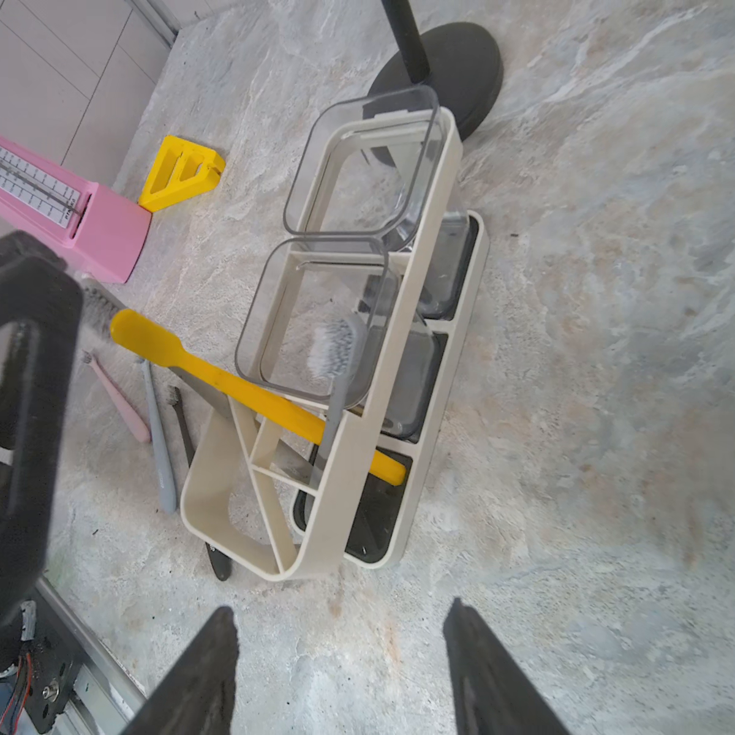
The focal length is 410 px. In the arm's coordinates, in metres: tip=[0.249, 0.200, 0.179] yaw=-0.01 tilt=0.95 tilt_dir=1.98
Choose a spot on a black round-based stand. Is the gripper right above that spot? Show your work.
Black round-based stand: pixel (448, 59)
Going straight down, the gripper lands at: (494, 590)
Gap right in the image ≈ 0.015 m (as if seen from straight overhead; perspective puts the point's pixel left of the landing spot)
Gap up in the image ≈ 0.364 m
Image right, in the arm's axes = (cos(yaw), sin(yaw)) = (cos(-0.01), sin(-0.01)) = (1.000, -0.010)
Image up, in the arm's axes = (-sin(yaw), cos(yaw)) = (0.010, 1.000)
Move = gap right × image right + gap up × image up = 0.015 × (1.000, -0.010) + 0.364 × (0.010, 1.000) = (0.019, 0.364) m
Target = tip + move = (0.249, 0.200) + (0.019, 0.364) = (0.268, 0.564) m
Distance to move = √(0.019² + 0.364²) = 0.364 m
Lined up (within 0.02 m)? 0.364 ≥ 0.02, so no
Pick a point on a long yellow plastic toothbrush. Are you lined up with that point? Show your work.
Long yellow plastic toothbrush: pixel (138, 332)
Going straight down, the gripper lands at: (494, 590)
Gap right in the image ≈ -0.076 m
Gap up in the image ≈ 0.083 m
Image right, in the arm's axes = (cos(yaw), sin(yaw)) = (cos(-0.01), sin(-0.01)) = (1.000, -0.010)
Image up, in the arm's axes = (-sin(yaw), cos(yaw)) = (0.010, 1.000)
Move = gap right × image right + gap up × image up = -0.076 × (1.000, -0.010) + 0.083 × (0.010, 1.000) = (-0.075, 0.084) m
Target = tip + move = (0.249, 0.200) + (-0.075, 0.084) = (0.174, 0.284) m
Distance to move = √((-0.075)² + 0.084²) = 0.113 m
Lined up (within 0.02 m)? 0.113 ≥ 0.02, so no
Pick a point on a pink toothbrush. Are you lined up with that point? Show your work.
Pink toothbrush: pixel (138, 427)
Going straight down, the gripper lands at: (494, 590)
Gap right in the image ≈ -0.337 m
Gap up in the image ≈ 0.133 m
Image right, in the arm's axes = (cos(yaw), sin(yaw)) = (cos(-0.01), sin(-0.01)) = (1.000, -0.010)
Image up, in the arm's axes = (-sin(yaw), cos(yaw)) = (0.010, 1.000)
Move = gap right × image right + gap up × image up = -0.337 × (1.000, -0.010) + 0.133 × (0.010, 1.000) = (-0.336, 0.136) m
Target = tip + move = (0.249, 0.200) + (-0.336, 0.136) = (-0.087, 0.336) m
Distance to move = √((-0.336)² + 0.136²) = 0.362 m
Lined up (within 0.02 m)? 0.362 ≥ 0.02, so no
